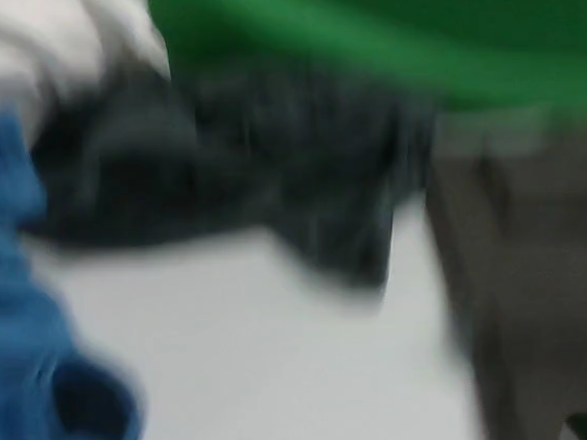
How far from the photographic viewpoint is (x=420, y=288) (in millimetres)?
495

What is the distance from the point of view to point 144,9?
1.869 feet

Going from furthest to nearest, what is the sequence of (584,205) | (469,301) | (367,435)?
(584,205) → (469,301) → (367,435)

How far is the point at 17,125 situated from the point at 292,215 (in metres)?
0.158

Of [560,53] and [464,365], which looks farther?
[560,53]

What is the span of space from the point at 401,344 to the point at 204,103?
8.69 inches

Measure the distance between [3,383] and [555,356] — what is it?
0.246 metres

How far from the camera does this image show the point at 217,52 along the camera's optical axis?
2.083 feet

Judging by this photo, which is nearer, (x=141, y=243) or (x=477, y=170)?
(x=141, y=243)

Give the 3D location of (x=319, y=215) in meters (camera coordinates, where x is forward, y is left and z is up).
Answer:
(0.526, -0.015, 0.003)

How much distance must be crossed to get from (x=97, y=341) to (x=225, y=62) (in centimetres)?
25.1

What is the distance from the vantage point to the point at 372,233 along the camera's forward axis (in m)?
0.493

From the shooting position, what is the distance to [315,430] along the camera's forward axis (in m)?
0.395

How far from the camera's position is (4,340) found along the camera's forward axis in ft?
1.220

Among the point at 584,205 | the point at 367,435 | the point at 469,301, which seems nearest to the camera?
the point at 367,435

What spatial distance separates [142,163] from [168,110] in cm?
4.9

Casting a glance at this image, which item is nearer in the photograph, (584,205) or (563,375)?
(563,375)

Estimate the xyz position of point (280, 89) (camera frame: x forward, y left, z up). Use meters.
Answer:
(0.597, 0.008, 0.083)

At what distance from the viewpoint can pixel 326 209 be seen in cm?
53.2

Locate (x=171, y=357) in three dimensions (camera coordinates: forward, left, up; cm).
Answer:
(44.3, 5.8, -6.5)

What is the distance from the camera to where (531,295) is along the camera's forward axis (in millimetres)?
485

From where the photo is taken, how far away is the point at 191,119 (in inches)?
22.02

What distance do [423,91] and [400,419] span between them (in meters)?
0.313
